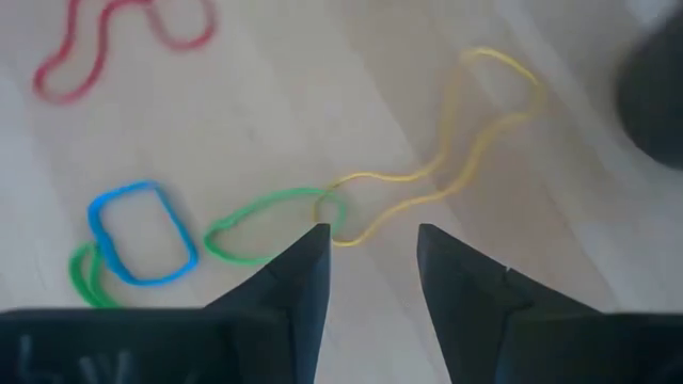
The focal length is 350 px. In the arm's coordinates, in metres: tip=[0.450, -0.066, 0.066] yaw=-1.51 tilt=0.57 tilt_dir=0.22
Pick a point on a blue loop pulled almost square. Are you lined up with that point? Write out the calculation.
Blue loop pulled almost square: at (147, 185)
Spot straight below the gripper: (373, 255)
Error right in the picture: about -0.126 m
Error up in the picture: about 0.038 m
Picture right, in the arm's axes = (cos(yaw), sin(yaw)) = (cos(-1.51), sin(-1.51)) = (0.061, -0.998)
Picture up, in the arm's axes = (-sin(yaw), cos(yaw)) = (0.998, 0.061)
Move = error right * picture right + error up * picture up = -0.126 * (0.061, -0.998) + 0.038 * (0.998, 0.061) = (0.030, 0.128) m
Target = tip + move = (0.450, -0.066) + (0.030, 0.128) = (0.480, 0.062) m
Length of the move = sqrt(0.030^2 + 0.128^2) = 0.131 m
Lined up (within 0.02 m)? 0.131 >= 0.02, so no
